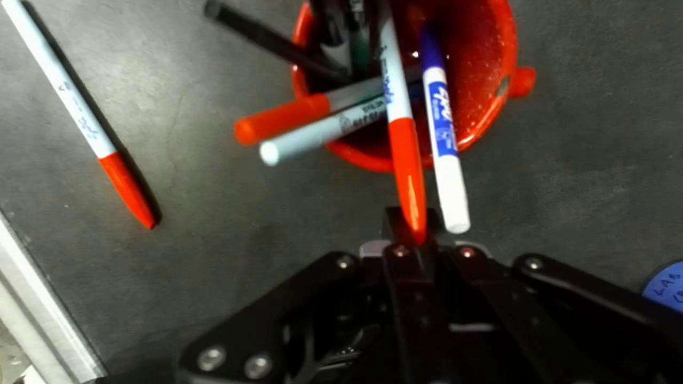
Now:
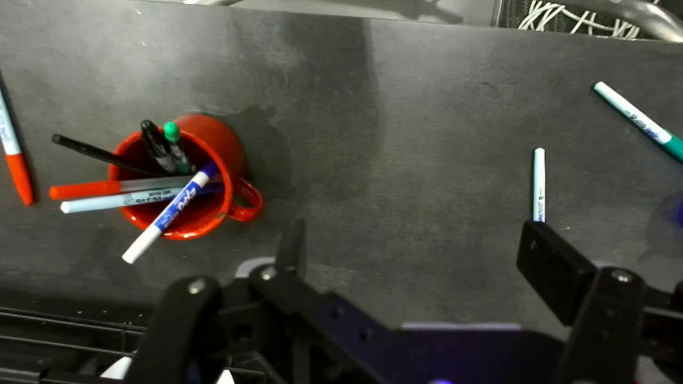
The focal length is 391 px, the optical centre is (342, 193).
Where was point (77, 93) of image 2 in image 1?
[167, 23]
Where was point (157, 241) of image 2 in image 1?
[338, 221]
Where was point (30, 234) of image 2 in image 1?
[164, 273]
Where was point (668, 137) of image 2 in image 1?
out of view
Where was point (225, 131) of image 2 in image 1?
out of view
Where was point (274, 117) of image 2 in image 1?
out of view
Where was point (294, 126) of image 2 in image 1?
out of view
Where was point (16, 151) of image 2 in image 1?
[110, 151]
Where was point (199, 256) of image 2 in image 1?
hidden
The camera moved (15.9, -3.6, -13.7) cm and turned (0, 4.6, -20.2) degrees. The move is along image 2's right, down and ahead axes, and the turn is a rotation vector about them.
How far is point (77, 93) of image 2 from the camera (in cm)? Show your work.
Match in image 1: (167, 23)
Lens distortion: small
Without the rotation = (167, 23) rotated by (0, -4.6, 20.2) degrees = (202, -40)
Parallax in y = -40 - 93 = -133 px
Pixels from centre = -40 - 193 = -233 px
Depth = (focal length * move down - pixels from centre * move ahead) / parallax = (391 * (-3.6) - (-233) * (-13.7)) / (-133) = (-1407.6 - 3192.1) / (-133) = -4599.7 / (-133) = 34.6 cm
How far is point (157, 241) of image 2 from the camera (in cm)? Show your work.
Match in image 1: (338, 221)
Lens distortion: small
Without the rotation = (338, 221) rotated by (0, -4.6, 20.2) degrees = (298, 213)
Parallax in x = 298 - 157 = 141 px
Pixels from centre = 298 - 342 = -44 px
Depth = (focal length * move right - pixels from centre * move ahead) / parallax = (391 * 15.9 - (-44) * (-13.7)) / 141 = (6216.9 - 602.8) / 141 = 5614.1 / 141 = 39.8 cm
